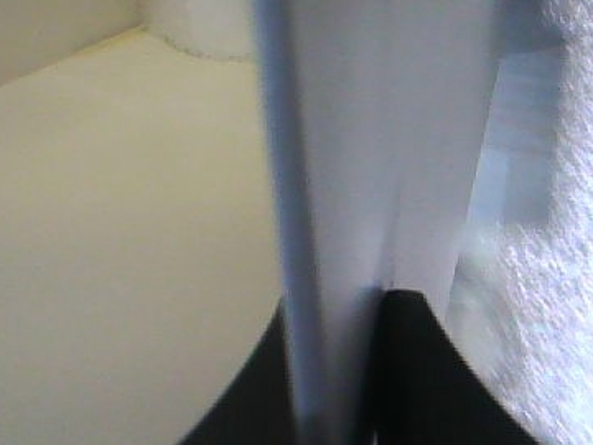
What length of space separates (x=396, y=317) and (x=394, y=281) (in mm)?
22

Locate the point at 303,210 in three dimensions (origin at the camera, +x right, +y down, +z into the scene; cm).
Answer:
(0.1, -0.1, 7.0)

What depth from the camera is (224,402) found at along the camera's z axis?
88 millimetres

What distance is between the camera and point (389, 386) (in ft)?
0.313

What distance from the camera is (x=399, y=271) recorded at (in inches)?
5.26

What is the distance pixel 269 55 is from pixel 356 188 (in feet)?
0.099

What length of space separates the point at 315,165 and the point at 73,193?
1.027ft

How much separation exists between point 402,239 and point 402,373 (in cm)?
4.2

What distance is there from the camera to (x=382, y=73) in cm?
9.5

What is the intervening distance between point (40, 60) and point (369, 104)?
1.427 ft

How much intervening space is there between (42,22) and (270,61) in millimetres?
452

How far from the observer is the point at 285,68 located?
6.2 centimetres

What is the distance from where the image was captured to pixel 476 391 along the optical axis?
89 millimetres

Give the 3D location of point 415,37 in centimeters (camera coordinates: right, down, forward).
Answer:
(1.7, -2.6, 11.4)

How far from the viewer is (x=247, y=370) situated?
0.095 m

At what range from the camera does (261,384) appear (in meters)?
0.091

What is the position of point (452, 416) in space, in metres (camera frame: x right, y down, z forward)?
(0.016, 0.019, 0.084)

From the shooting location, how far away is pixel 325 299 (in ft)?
0.288
